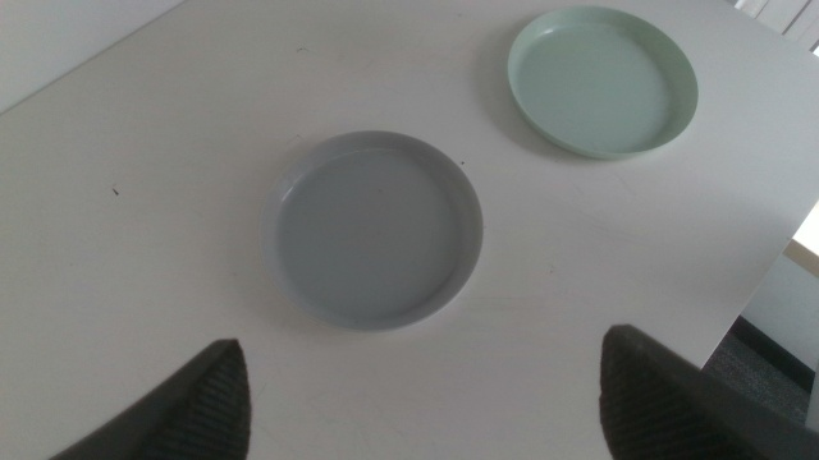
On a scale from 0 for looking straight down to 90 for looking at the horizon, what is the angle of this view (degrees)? 30
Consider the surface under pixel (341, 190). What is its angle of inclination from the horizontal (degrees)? 1
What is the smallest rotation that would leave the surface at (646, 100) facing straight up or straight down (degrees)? 1
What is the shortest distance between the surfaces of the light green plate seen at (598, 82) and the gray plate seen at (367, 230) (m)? 0.097
